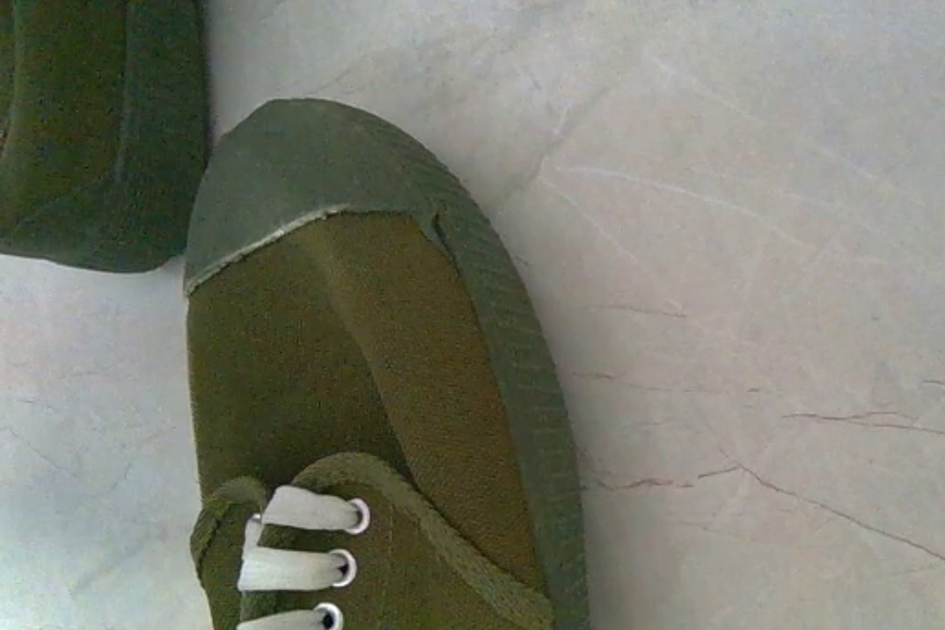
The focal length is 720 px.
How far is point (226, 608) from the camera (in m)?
0.170
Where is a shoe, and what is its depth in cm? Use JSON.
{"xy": [389, 475], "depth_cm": 15.2}
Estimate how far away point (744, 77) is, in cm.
15.6
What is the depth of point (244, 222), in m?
0.178
